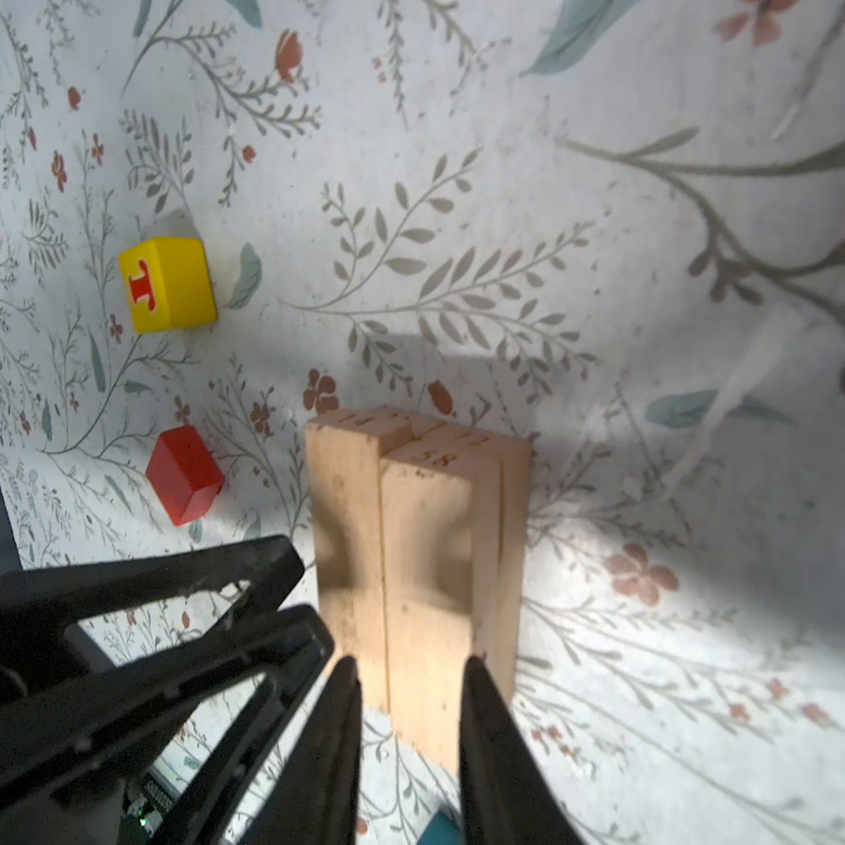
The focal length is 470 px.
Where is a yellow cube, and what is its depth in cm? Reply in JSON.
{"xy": [164, 268], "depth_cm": 16.7}
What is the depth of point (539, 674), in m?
0.131
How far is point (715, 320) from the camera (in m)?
0.090
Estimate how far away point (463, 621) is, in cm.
10.5
